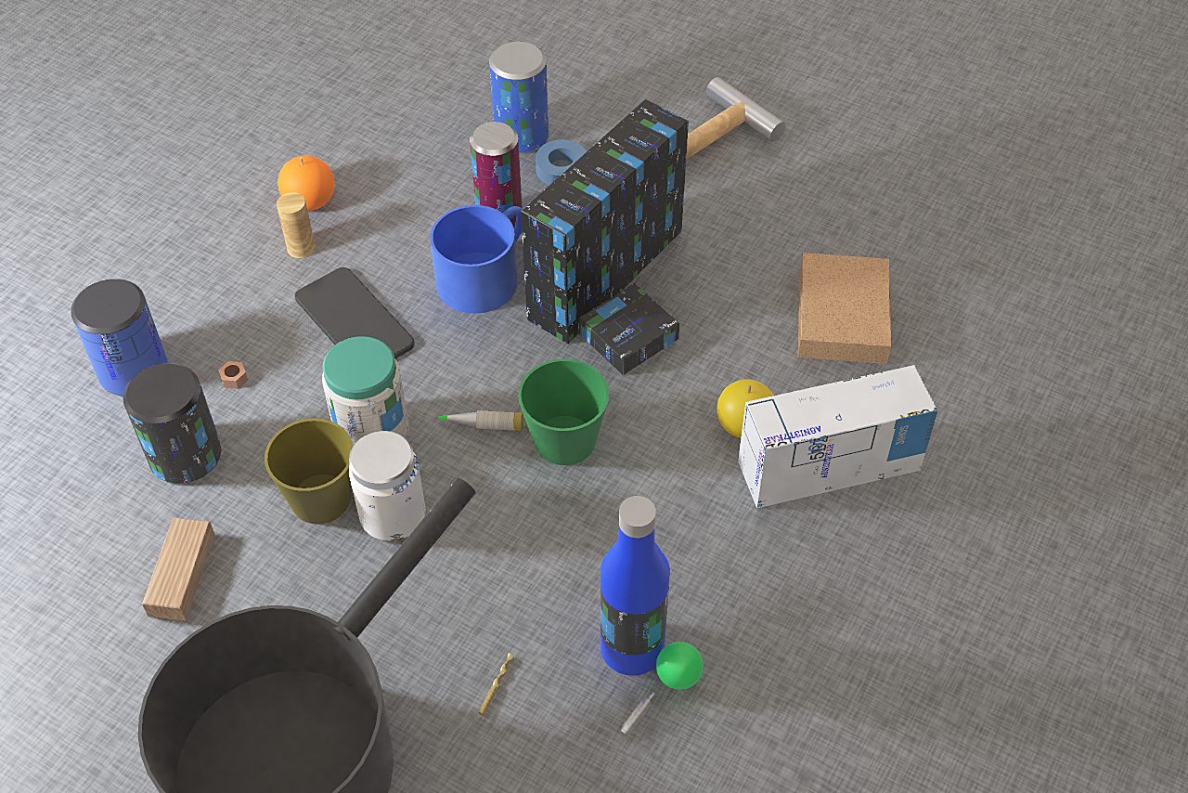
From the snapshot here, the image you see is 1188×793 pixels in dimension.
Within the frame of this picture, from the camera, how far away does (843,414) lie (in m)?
1.44

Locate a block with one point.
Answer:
[178,569]

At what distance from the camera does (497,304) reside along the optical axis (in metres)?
1.65

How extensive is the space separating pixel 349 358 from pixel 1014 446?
0.68 m

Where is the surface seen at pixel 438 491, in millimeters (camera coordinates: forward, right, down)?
(1510, -157, 96)

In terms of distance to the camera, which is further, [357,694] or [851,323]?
[851,323]

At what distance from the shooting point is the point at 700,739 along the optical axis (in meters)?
1.35

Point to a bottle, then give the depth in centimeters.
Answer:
(634,592), 127.1 centimeters

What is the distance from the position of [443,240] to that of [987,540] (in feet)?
2.18

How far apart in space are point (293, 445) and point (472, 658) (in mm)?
281

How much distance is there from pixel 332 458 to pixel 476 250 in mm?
331

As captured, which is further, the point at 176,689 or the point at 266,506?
the point at 266,506

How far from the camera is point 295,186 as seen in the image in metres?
1.71

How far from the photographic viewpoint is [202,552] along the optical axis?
1.45 meters

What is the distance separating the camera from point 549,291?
1.58 m

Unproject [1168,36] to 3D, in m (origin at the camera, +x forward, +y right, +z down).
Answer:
(1.938, 0.742, -0.465)

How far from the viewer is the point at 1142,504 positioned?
1498 mm

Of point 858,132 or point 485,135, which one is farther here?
point 858,132

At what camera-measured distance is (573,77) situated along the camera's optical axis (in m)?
1.89
